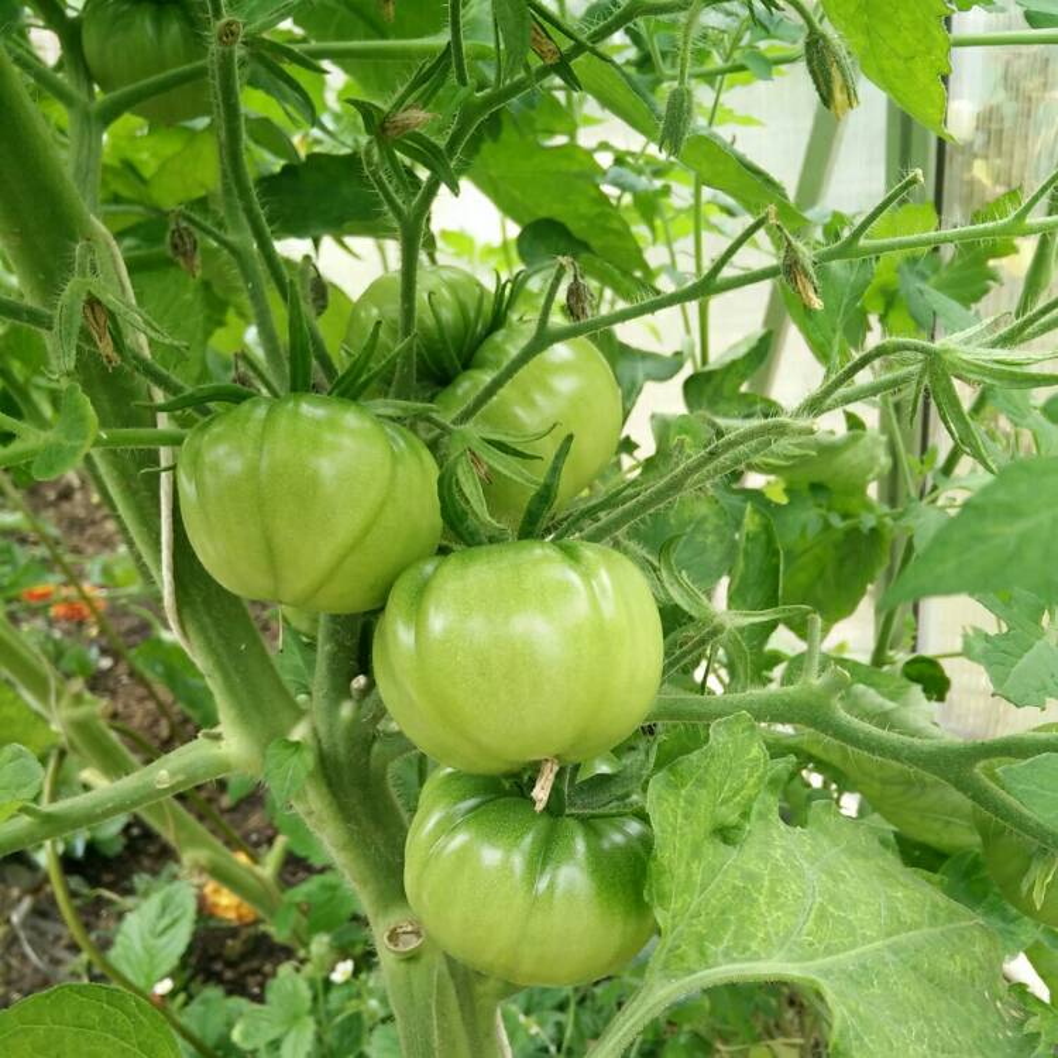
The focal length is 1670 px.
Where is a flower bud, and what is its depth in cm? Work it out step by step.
Pixel: (796, 264)
Edges: (770, 206), (816, 309)
Apparent span = sqrt((816 - 770)^2 + (309 - 206)^2) = 113 px
Physical span: about 2.8 cm
Depth = focal length * physical span / apparent span = 1670 * 2.8 / 113 = 41.4 cm
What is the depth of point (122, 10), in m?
0.50
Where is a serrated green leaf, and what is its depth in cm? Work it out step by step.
Pixel: (555, 192)
Edges: (483, 143), (646, 267)
Apparent span = sqrt((646 - 483)^2 + (267 - 143)^2) = 205 px
Physical span: about 7.5 cm
Depth = focal length * physical span / apparent span = 1670 * 7.5 / 205 = 61.1 cm
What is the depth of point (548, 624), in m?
0.39
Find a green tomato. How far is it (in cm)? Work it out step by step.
Pixel: (518, 653)
Edges: (377, 670), (659, 636)
Apparent span = sqrt((659 - 377)^2 + (670 - 636)^2) = 284 px
Physical span: about 6.7 cm
Depth = focal length * physical span / apparent span = 1670 * 6.7 / 284 = 39.4 cm
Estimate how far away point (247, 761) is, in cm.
49.1
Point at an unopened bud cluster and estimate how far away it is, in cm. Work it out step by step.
Pixel: (831, 72)
Edges: (814, 30), (847, 113)
Apparent span = sqrt((847 - 814)^2 + (113 - 30)^2) = 89 px
Physical span: about 2.3 cm
Depth = focal length * physical span / apparent span = 1670 * 2.3 / 89 = 43.2 cm
